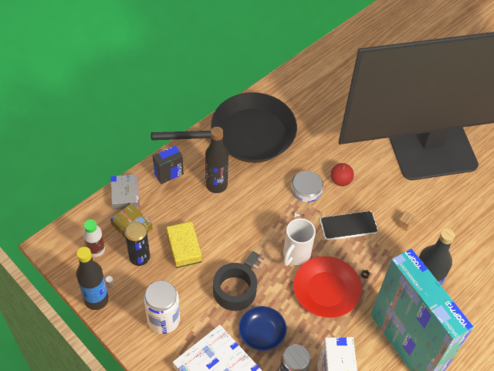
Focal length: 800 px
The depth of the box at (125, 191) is 6.9 feet.
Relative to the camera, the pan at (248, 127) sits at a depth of 7.5 feet.
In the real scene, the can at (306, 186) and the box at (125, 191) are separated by 1.6 feet, point to point.
